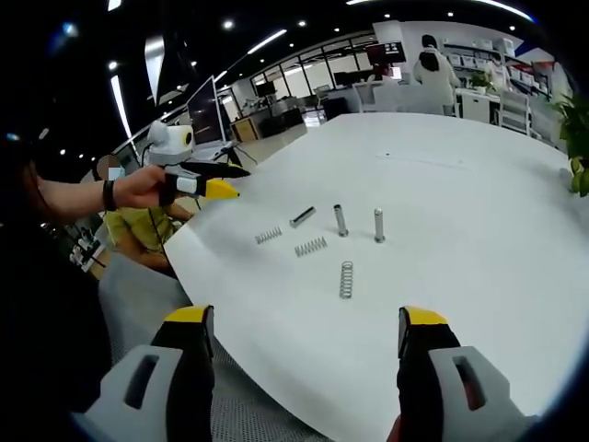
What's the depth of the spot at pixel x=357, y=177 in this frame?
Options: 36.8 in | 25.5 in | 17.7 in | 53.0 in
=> 17.7 in
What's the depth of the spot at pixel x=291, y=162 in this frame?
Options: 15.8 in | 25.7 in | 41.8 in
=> 25.7 in
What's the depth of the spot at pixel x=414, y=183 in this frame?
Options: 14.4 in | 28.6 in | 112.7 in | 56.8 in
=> 14.4 in
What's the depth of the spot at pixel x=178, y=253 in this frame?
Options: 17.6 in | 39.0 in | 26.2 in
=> 17.6 in
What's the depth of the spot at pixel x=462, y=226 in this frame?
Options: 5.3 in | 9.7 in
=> 9.7 in
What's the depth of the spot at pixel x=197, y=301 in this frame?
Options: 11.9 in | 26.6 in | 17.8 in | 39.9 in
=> 11.9 in
